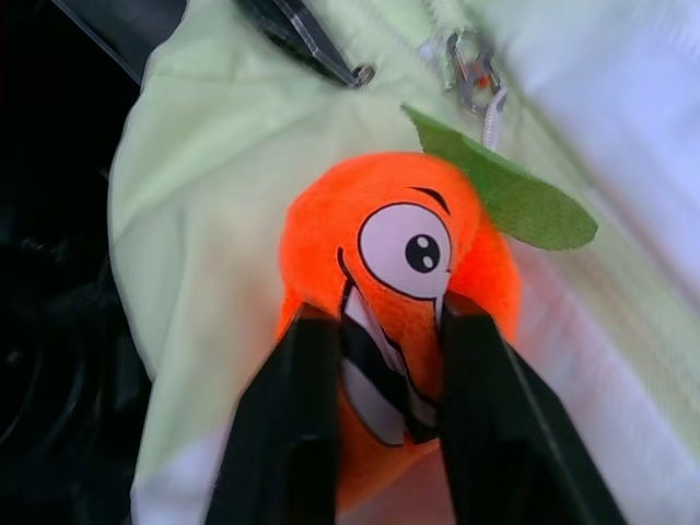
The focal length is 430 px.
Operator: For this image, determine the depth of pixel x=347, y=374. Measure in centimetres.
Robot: Maybe 8.0 cm.
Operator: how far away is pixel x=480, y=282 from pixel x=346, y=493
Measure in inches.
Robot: It's about 2.0 in.
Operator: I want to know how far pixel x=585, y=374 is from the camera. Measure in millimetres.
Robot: Around 99 mm.
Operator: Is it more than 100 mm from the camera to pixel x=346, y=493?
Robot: Nope.
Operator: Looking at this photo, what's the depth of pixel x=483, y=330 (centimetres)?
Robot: It's about 7.7 cm away.
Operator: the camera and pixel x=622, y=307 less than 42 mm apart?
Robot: Nope.
